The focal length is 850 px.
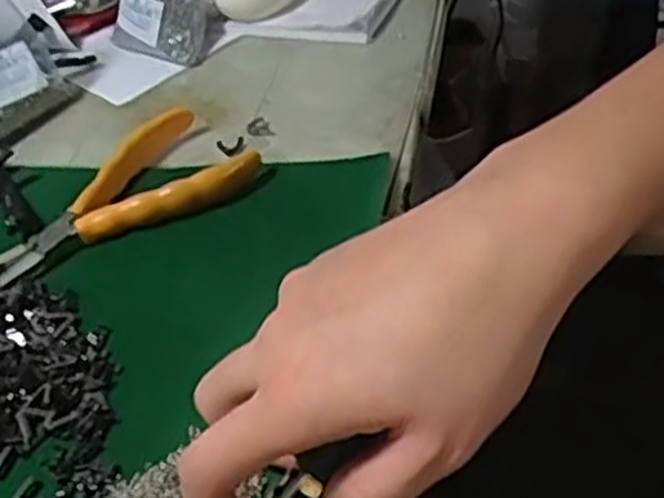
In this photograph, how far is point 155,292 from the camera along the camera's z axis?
0.40m

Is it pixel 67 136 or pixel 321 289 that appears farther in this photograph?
pixel 67 136

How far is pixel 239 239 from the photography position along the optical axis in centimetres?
42.2

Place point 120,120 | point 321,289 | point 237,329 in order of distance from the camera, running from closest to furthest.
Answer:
point 321,289 < point 237,329 < point 120,120

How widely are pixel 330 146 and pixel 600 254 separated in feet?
0.82

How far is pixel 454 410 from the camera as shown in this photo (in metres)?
0.24

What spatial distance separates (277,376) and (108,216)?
20.3cm

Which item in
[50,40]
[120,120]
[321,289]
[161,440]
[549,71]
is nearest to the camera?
[321,289]

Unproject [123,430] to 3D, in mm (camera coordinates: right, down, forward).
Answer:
(-83, 72, 339)

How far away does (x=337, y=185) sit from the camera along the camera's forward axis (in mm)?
442

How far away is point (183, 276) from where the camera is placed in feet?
1.33

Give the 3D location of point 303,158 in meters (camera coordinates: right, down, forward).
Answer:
(-0.016, -0.050, 0.473)

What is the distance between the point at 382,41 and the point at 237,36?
0.10 meters

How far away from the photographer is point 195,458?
0.855 feet

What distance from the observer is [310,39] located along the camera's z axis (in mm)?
561

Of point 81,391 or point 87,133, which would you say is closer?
point 81,391

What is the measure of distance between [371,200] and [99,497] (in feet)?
0.63

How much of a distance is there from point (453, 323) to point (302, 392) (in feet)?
0.16

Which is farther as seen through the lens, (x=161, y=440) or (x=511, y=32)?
(x=511, y=32)

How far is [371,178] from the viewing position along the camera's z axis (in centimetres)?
44.0

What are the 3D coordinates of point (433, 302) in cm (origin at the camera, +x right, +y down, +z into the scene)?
(2.8, 1.5, 23.6)

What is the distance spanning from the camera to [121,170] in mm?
455

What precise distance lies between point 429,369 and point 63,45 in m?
0.46
